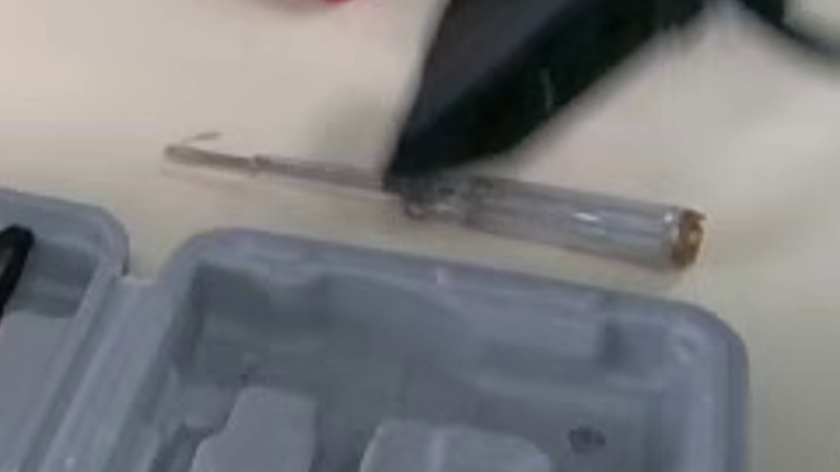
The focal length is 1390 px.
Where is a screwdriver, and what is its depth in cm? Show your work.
Position in the image: (638, 232)
Endpoints: (166, 151), (700, 243)
Apparent span = √((700 - 166)² + (243 - 151)²) = 542 px
Real span ≈ 13.2 cm
Distance = focal length × real span / apparent span = 1390 × 13.2 / 542 = 33.9 cm
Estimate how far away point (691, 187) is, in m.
0.342
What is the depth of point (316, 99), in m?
0.367
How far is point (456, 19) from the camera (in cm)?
31.5
